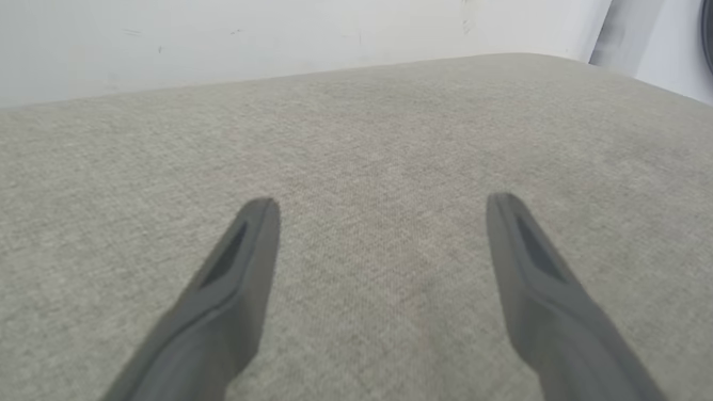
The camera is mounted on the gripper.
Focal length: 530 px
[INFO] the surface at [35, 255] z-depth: 14.8 cm
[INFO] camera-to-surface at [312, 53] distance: 57.5 cm
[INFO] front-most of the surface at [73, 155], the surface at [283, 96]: the surface at [73, 155]
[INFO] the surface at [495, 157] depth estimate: 23.9 cm
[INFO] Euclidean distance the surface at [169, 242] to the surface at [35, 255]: 3.3 cm
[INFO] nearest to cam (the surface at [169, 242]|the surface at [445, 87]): the surface at [169, 242]
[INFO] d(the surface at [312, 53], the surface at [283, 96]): 31.6 cm
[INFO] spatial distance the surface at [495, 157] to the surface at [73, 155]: 17.2 cm
